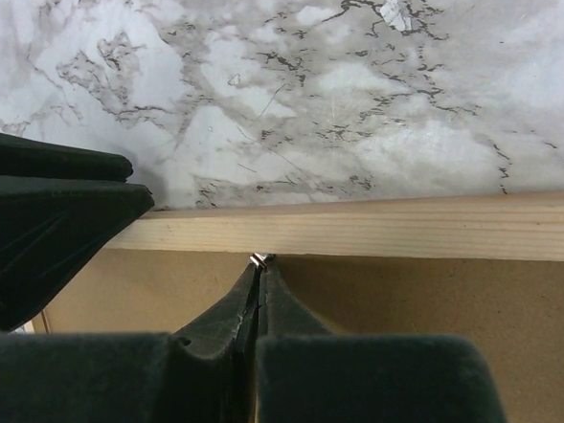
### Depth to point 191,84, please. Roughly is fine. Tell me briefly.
In camera coordinates, point 191,84 has a depth of 167 millimeters.

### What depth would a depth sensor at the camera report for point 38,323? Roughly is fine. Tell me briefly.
The estimated depth of point 38,323 from the camera is 271 millimeters.

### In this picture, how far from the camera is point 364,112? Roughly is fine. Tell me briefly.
Seen from the camera, point 364,112 lies at a depth of 130 millimeters.

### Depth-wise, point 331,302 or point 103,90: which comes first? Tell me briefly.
Comparing point 331,302 and point 103,90, the smaller distance from the camera belongs to point 331,302.

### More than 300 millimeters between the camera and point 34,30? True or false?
false

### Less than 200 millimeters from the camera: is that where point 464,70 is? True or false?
true

